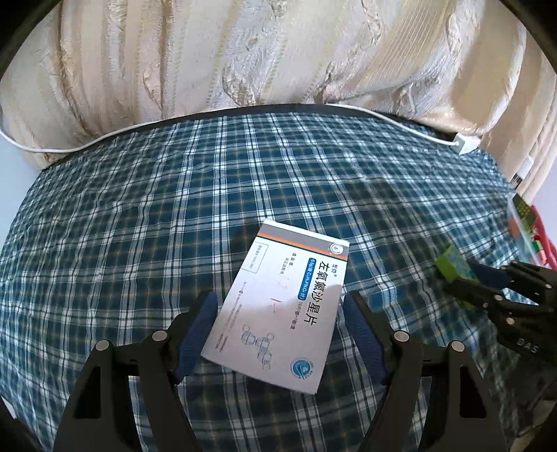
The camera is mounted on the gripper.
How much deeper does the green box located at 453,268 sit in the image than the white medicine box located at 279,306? 3.0 centimeters
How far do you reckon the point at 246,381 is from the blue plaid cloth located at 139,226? 15.5 centimeters
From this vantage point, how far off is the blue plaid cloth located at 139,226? 16.4 centimeters
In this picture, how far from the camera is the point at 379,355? 6.5 centimeters
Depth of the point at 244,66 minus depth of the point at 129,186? 6.4 centimeters
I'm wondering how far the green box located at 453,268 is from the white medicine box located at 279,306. 15.2 centimeters
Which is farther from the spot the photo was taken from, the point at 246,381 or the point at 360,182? The point at 360,182
